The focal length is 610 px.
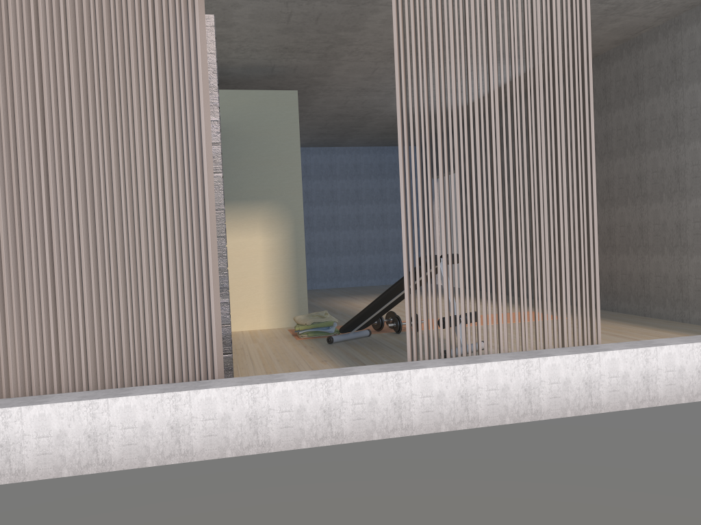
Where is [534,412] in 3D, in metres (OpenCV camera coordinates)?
(0.90, 0.74, 2.98)

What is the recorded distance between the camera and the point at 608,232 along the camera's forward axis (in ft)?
21.5

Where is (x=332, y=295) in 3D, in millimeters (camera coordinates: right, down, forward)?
(-305, 559, 10214)

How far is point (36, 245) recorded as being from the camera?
268cm

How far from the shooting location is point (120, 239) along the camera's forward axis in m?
2.76

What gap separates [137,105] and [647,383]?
2.85 meters

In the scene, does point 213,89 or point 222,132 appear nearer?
point 213,89

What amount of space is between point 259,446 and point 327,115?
691 centimetres

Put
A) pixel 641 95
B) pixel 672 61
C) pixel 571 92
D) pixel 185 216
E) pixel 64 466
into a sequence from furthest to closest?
pixel 641 95 > pixel 672 61 > pixel 571 92 > pixel 185 216 > pixel 64 466

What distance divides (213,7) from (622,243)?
15.0 feet

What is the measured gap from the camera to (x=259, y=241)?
6386 millimetres

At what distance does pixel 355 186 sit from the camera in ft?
39.3

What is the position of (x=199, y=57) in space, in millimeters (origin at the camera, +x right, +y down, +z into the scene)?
(-697, -950, 2803)

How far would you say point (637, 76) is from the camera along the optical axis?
597 cm

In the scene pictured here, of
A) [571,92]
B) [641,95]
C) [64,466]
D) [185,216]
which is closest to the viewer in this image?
[64,466]

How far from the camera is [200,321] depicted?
283 cm

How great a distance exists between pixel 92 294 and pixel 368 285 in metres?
9.47

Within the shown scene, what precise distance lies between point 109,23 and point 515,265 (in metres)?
2.27

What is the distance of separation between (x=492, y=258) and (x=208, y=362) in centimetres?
151

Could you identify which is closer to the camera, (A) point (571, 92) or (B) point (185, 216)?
(B) point (185, 216)

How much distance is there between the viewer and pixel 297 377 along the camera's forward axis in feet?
9.13

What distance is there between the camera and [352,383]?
9.12 ft
